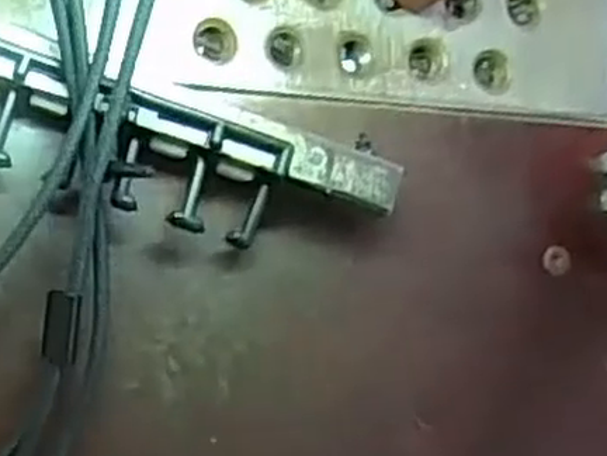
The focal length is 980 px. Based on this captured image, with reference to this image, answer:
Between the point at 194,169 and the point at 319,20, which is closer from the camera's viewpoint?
the point at 194,169

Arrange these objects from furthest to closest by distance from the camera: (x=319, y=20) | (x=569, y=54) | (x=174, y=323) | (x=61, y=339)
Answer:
(x=569, y=54) → (x=319, y=20) → (x=174, y=323) → (x=61, y=339)

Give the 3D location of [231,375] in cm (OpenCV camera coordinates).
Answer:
(-2.2, 4.6, 30.6)

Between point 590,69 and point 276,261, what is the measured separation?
5.29 inches

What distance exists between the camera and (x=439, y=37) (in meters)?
0.349

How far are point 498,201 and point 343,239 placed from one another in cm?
5.7

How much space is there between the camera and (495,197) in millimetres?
350

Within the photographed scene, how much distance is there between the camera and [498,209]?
1.151 feet

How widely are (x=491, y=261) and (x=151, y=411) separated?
125 millimetres

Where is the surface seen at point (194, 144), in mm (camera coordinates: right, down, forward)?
(-32, -25, 290)

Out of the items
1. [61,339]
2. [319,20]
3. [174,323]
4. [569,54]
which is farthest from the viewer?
[569,54]

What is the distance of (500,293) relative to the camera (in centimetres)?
34.8

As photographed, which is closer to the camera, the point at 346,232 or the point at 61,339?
the point at 61,339

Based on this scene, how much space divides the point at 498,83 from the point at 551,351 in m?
0.091

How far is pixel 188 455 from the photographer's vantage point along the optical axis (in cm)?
29.8

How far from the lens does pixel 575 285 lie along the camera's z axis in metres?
0.358

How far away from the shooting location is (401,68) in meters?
0.342

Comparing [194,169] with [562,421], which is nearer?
[194,169]

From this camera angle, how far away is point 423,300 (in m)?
0.335

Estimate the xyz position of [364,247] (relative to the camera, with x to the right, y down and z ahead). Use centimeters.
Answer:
(1.8, 0.6, 32.9)

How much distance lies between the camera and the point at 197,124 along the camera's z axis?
289 mm

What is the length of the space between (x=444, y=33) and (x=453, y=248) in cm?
7.2

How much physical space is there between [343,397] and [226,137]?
3.63 inches
